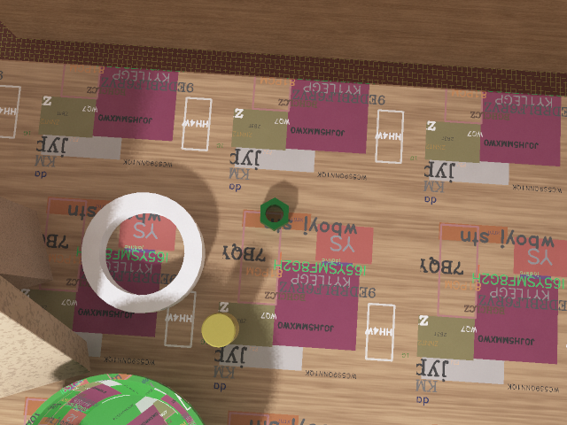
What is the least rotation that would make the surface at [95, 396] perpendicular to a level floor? 22°
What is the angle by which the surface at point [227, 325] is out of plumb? 90°
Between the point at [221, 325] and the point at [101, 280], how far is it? 12 cm
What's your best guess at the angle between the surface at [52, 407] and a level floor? 81°
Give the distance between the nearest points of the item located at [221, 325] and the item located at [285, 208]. 9 cm
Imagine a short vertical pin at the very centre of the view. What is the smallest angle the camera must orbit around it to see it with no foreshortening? 82°
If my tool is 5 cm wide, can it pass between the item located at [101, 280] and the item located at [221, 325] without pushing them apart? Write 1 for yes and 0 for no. 0
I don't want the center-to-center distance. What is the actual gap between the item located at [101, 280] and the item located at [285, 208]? 5 cm
